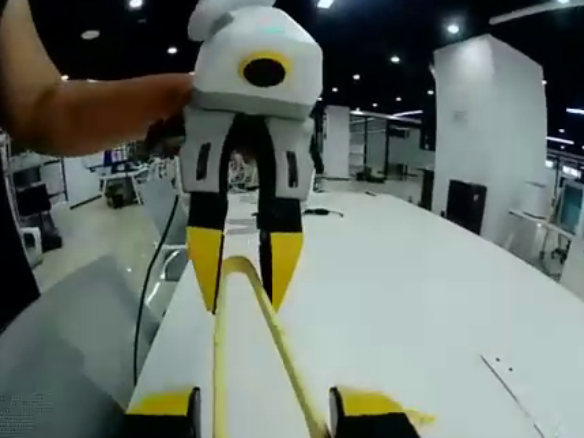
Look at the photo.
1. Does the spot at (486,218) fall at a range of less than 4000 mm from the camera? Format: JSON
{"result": true}
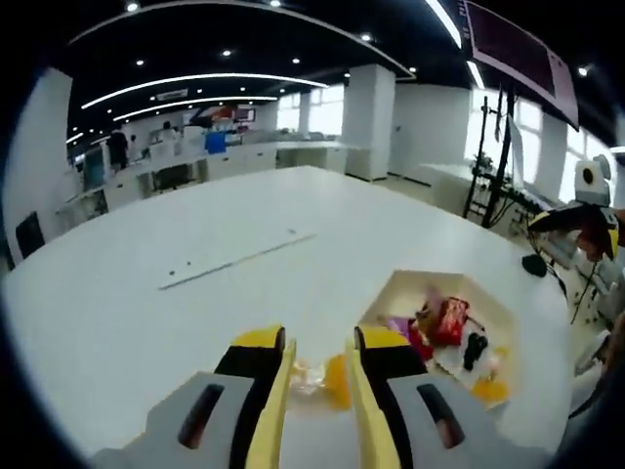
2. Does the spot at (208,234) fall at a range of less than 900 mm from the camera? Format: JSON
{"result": true}
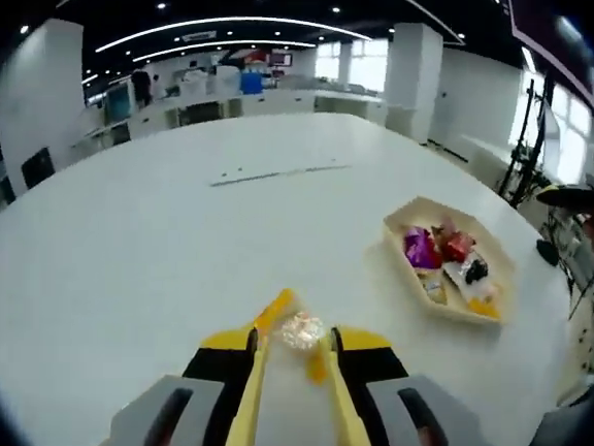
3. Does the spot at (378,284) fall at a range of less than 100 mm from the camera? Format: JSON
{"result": false}
